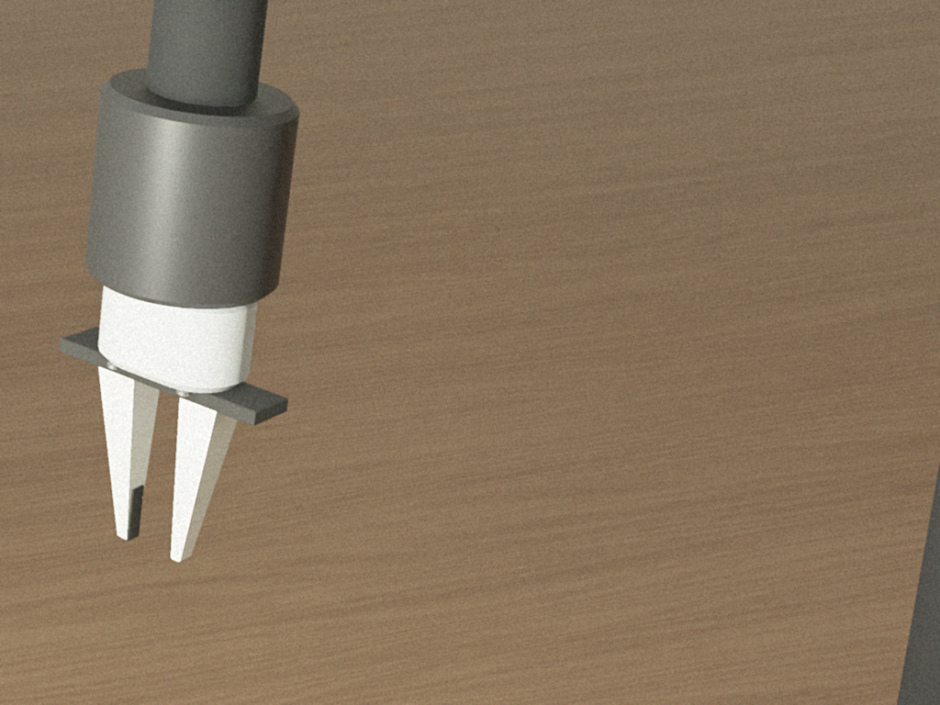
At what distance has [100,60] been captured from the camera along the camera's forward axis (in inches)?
86.45

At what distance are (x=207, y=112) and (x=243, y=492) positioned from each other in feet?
2.266

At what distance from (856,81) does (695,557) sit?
912 millimetres

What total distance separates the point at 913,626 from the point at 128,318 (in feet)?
1.244

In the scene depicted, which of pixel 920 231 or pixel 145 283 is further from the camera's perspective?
pixel 920 231

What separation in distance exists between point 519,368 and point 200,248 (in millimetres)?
821

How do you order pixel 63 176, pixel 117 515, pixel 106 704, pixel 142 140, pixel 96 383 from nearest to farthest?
1. pixel 142 140
2. pixel 117 515
3. pixel 106 704
4. pixel 96 383
5. pixel 63 176

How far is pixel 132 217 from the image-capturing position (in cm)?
75.7

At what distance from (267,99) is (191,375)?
107mm

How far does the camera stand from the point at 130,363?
0.796 m

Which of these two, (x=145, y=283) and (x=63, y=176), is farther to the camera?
(x=63, y=176)

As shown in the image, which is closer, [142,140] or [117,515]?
[142,140]

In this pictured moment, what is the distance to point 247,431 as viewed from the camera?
1.485 meters

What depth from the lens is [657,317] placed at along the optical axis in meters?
1.641

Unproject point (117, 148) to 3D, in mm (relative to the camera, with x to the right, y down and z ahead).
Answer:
(-128, -74, 755)

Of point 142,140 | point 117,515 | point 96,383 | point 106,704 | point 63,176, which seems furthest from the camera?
point 63,176

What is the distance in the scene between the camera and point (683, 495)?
140.2cm

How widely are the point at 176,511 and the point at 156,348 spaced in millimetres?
73

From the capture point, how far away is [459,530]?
1.366 m

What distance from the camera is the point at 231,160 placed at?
750mm

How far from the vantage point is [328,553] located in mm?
1343

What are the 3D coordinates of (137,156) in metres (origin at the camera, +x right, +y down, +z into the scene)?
(-0.119, -0.070, 0.750)

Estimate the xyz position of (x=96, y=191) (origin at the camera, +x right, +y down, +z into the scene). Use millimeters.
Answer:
(-138, -59, 771)
